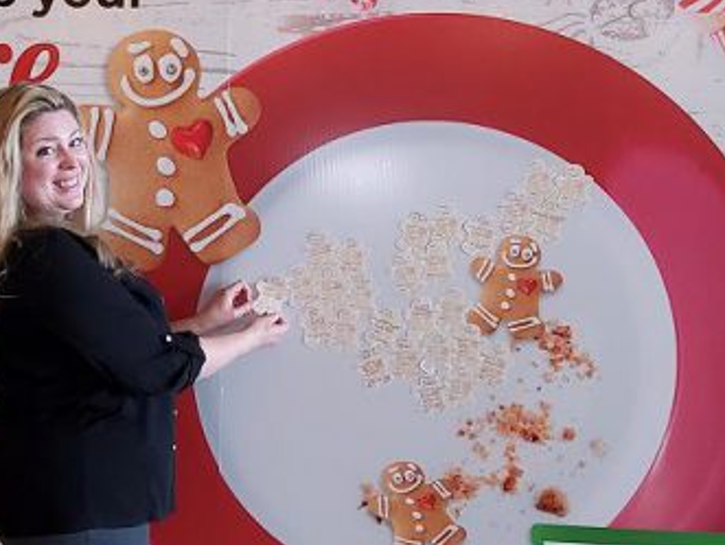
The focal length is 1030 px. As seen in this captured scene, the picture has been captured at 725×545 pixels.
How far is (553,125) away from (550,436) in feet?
1.74

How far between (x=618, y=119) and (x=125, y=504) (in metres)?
1.01

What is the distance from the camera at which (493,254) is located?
177cm

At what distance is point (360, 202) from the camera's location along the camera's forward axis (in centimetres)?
177

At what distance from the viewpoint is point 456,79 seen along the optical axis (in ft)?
5.73

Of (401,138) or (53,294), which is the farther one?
(401,138)

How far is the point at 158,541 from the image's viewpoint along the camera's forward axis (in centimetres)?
184

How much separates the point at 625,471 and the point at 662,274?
1.12 ft

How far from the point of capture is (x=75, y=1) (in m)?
1.73

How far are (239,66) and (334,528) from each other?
0.82 meters

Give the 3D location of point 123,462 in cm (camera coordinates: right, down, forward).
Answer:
(-35, 28, 150)

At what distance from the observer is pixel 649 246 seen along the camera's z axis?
5.83 feet

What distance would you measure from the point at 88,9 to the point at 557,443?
1095 mm

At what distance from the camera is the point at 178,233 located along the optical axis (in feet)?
5.81

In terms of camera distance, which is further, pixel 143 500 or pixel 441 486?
pixel 441 486

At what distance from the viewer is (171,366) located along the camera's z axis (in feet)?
4.84

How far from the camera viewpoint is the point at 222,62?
1.74m

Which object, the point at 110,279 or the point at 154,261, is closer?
the point at 110,279

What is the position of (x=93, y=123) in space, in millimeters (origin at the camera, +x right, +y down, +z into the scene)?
(-466, -258, 1747)

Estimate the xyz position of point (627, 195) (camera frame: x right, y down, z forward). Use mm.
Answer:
(441, -130, 1770)

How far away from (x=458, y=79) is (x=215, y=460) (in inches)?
30.8
